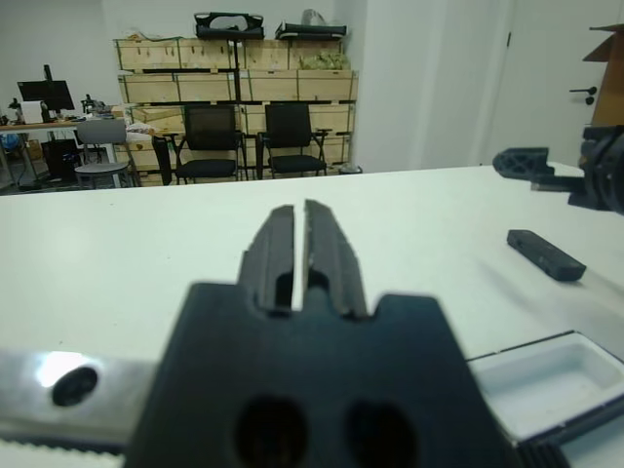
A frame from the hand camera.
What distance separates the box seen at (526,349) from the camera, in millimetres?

179 mm

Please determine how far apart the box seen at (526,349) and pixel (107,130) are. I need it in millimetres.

2985 mm

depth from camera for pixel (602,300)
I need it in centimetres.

24.7 cm

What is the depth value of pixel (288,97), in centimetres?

255.3 cm

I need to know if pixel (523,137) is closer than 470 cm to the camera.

yes

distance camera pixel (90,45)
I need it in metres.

2.871 m

